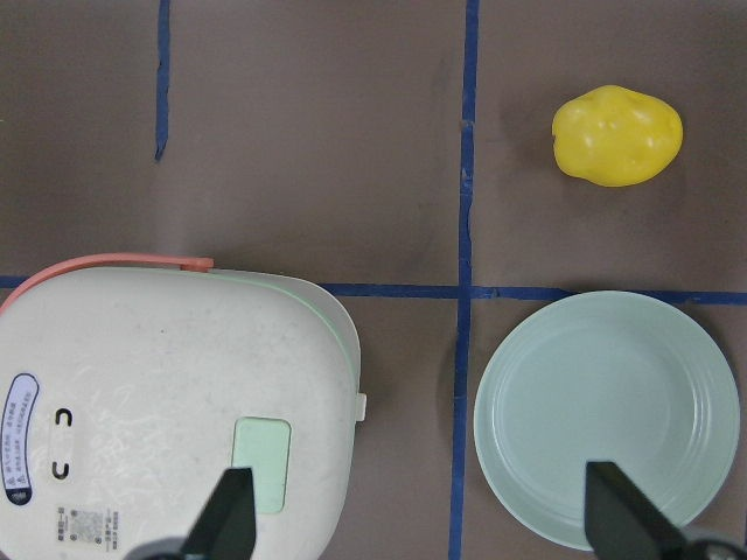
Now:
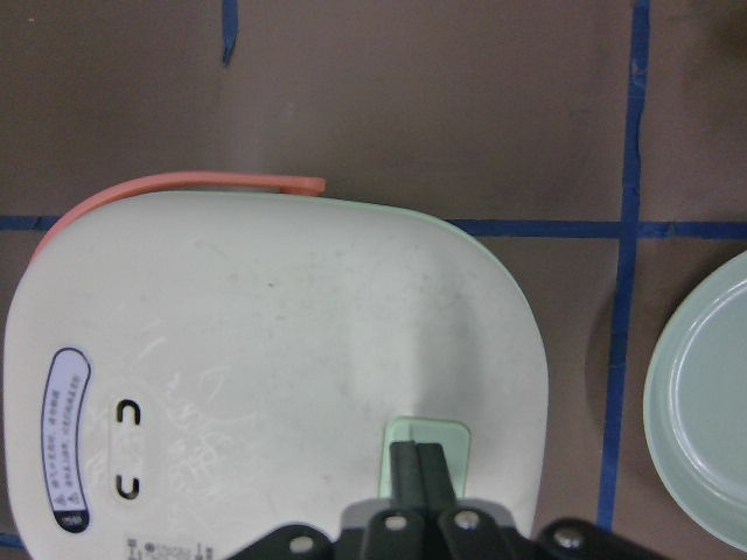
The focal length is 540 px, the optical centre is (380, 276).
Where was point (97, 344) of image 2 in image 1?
[44, 371]
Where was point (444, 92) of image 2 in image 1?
[325, 187]
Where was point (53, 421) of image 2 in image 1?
[9, 424]
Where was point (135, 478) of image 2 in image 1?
[66, 463]
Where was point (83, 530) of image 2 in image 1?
[26, 502]
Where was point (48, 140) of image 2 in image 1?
[8, 215]
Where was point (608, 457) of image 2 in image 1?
[456, 471]
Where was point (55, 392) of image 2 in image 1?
[13, 404]
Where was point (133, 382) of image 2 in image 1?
[68, 396]
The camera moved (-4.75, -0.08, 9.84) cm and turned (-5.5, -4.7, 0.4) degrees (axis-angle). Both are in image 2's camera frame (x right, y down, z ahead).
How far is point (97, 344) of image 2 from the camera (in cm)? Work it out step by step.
Same point in image 1: (44, 371)
Lens distortion: small
With the camera's turn undone = (44, 371) rotated by (5.5, 4.7, -0.4) degrees = (107, 317)
Shift in y = 317 − 344 = -27 px
Pixels from centre = 317 − 276 = 41 px
Depth = (focal length × move down − pixels from centre × move ahead) ÷ shift = (540 × (-0.08) − 41 × 9.84) ÷ (-27) = (-43.2 − 403.44) ÷ (-27) = -446.64 ÷ (-27) = 16.5 cm
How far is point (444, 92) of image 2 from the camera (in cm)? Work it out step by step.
Same point in image 1: (325, 187)
Lens distortion: small
With the camera's turn undone = (325, 187) rotated by (5.5, 4.7, -0.4) degrees = (368, 134)
Shift in x = 368 − 444 = -76 px
Pixels from centre = 368 − 380 = -12 px
Depth = (focal length × move right − pixels from centre × move ahead) ÷ shift = (540 × (-4.75) − (-12) × 9.84) ÷ (-76) = (-2565 − (-118.08)) ÷ (-76) = -2446.92 ÷ (-76) = 32.2 cm
